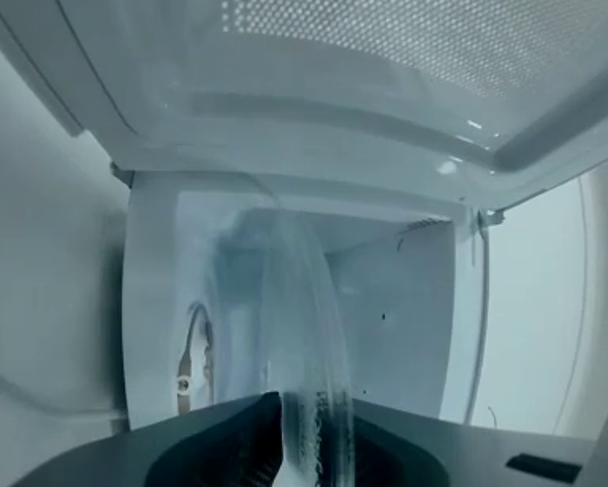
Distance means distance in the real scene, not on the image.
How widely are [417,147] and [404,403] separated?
19.6cm

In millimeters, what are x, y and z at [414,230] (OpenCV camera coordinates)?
(92, -13, 196)

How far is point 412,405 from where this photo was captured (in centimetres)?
16.2

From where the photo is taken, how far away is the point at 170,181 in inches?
4.73

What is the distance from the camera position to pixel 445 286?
158 mm

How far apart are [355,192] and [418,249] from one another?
0.084m

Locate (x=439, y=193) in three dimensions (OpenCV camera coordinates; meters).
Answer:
(0.080, -0.031, 0.135)

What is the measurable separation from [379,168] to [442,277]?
99 millimetres

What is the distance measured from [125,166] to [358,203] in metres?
0.131

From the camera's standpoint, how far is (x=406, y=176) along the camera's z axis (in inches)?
4.82

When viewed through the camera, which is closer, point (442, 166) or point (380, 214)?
point (442, 166)

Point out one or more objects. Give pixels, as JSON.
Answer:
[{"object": "clear glass turntable plate", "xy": [307, 329]}]

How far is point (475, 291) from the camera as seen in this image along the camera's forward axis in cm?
15.4

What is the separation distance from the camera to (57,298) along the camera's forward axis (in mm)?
76

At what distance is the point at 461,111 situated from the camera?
0.083 m

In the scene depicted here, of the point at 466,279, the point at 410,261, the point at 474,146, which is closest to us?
the point at 474,146

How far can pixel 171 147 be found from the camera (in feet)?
0.306

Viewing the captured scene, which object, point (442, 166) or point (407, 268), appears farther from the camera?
point (407, 268)
